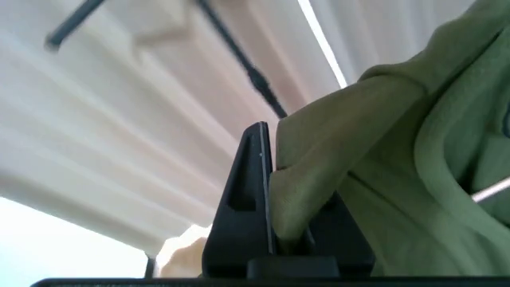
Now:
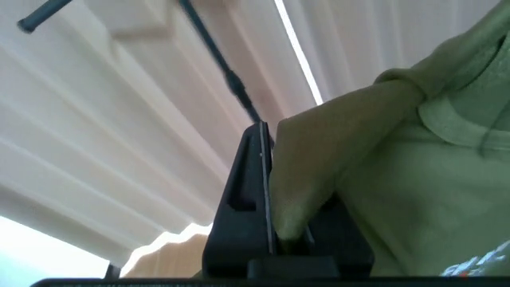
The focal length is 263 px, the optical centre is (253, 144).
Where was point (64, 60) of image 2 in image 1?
[91, 68]
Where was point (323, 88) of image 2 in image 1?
[350, 79]
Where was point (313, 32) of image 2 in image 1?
[338, 20]
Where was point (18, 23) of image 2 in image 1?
[46, 38]
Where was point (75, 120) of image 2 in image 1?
[104, 125]
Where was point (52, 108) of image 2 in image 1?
[83, 114]
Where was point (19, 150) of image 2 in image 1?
[57, 155]
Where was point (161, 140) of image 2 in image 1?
[186, 139]
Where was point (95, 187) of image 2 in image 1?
[127, 186]
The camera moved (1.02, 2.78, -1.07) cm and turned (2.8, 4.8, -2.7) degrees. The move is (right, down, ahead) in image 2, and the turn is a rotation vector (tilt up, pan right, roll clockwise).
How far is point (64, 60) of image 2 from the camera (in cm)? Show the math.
Match in image 1: (91, 68)
Lens distortion: small
Corrected for the turn = (91, 68) rotated by (-2.8, -4.8, 2.7) degrees = (65, 69)
Shift in y = 69 - 60 = 9 px, too small to triangulate
Depth ≈ 67.9 cm
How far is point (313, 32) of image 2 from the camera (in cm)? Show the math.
Match in image 1: (338, 20)
Lens distortion: small
Corrected for the turn = (338, 20) rotated by (-2.8, -4.8, 2.7) degrees = (318, 41)
Shift in y = 41 - 32 = 9 px, too small to triangulate
Depth ≈ 64.5 cm
